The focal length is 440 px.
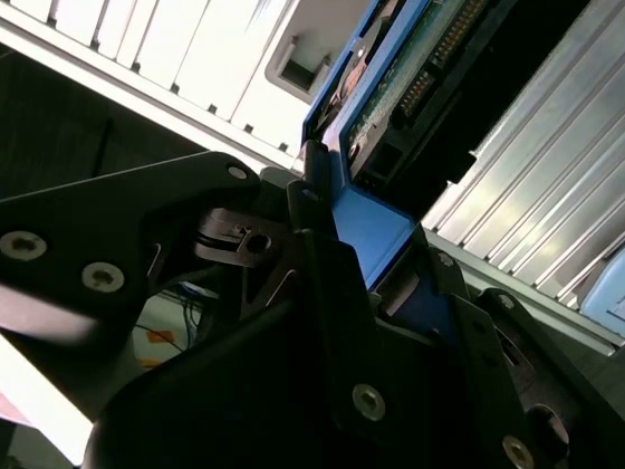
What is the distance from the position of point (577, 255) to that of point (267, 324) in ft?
1.80

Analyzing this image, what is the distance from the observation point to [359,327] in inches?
3.08

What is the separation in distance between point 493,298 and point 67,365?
0.344 ft

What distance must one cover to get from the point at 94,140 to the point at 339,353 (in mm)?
1422

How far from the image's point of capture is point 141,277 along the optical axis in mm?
73

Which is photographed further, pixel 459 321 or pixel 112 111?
pixel 112 111

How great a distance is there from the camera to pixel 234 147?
1.501 ft

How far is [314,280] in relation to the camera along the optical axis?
84 millimetres

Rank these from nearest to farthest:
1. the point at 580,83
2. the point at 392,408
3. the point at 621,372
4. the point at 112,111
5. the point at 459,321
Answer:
1. the point at 392,408
2. the point at 459,321
3. the point at 580,83
4. the point at 112,111
5. the point at 621,372

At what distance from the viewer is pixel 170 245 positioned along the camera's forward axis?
0.10 metres

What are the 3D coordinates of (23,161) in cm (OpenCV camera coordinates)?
(-87.6, -22.3, 134.2)

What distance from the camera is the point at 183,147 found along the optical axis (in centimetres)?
131.1

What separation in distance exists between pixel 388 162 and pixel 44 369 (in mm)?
97

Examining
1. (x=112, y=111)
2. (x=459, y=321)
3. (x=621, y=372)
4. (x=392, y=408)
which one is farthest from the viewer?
(x=621, y=372)

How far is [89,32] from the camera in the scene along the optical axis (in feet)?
1.31

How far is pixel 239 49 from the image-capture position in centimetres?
40.7

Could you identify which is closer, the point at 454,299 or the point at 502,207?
the point at 454,299

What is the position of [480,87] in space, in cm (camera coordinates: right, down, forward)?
(4.5, -3.9, 11.6)

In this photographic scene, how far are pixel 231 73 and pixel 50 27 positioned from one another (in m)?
0.17

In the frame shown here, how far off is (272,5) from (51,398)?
1.293 feet

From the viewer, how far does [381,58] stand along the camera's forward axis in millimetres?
157

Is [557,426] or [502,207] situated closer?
[557,426]

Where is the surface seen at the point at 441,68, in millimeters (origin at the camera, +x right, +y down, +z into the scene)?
(35, -45, 117)
